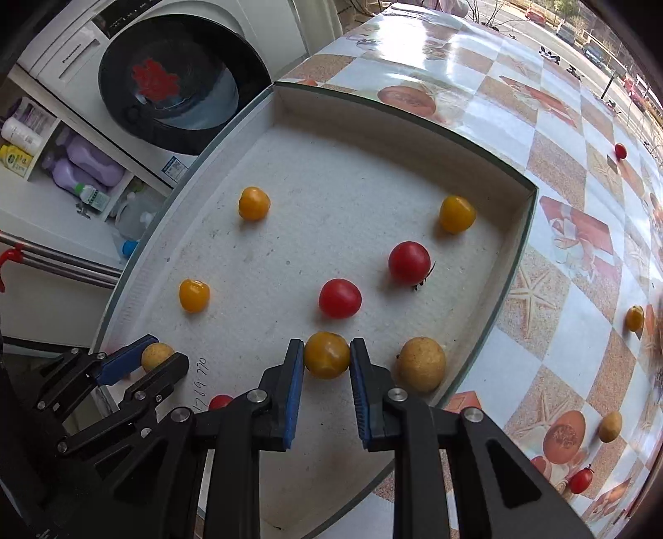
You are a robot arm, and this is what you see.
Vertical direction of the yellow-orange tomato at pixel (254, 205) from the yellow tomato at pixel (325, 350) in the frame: up
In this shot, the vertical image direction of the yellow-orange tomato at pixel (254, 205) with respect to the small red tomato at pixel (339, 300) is up.
